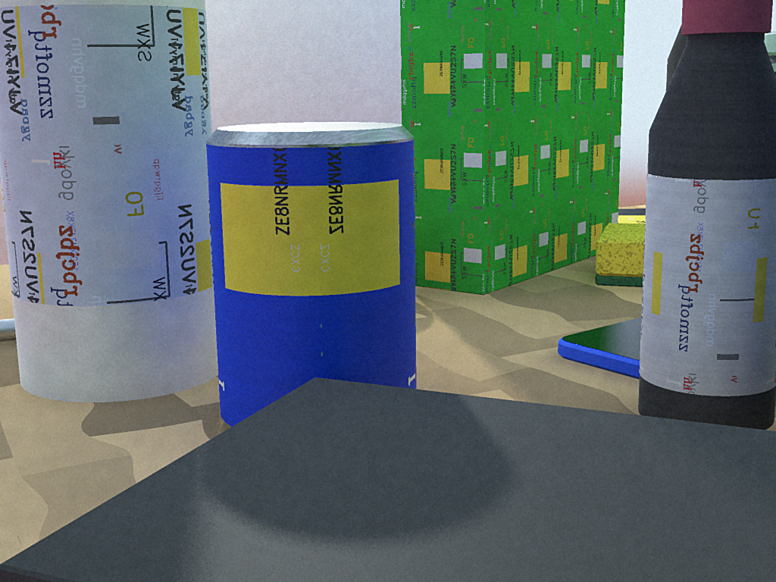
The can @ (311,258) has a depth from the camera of 33.2 centimetres.
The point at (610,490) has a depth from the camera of 24.0 centimetres.
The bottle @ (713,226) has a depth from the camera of 34.3 centimetres.
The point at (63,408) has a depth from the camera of 39.8 centimetres.
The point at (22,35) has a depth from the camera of 37.9 centimetres.
